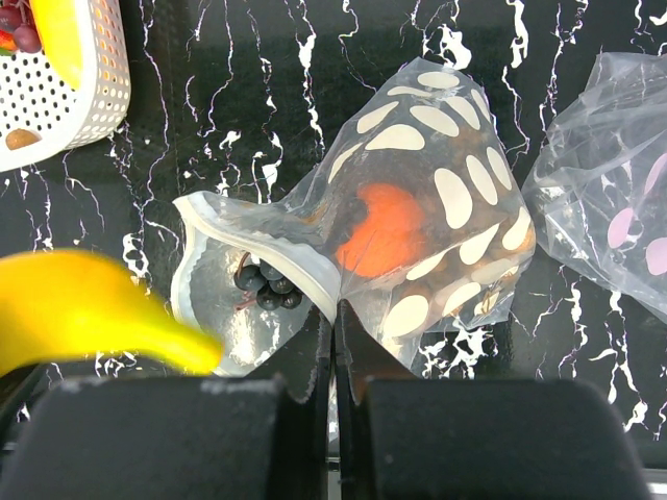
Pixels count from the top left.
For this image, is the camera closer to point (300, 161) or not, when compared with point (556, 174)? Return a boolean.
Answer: False
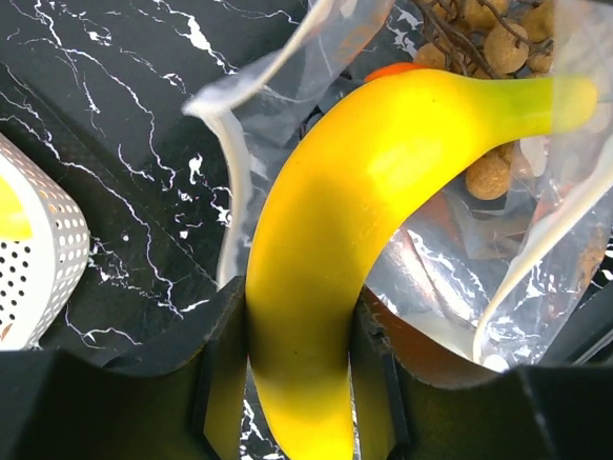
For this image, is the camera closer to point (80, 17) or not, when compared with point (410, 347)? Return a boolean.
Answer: False
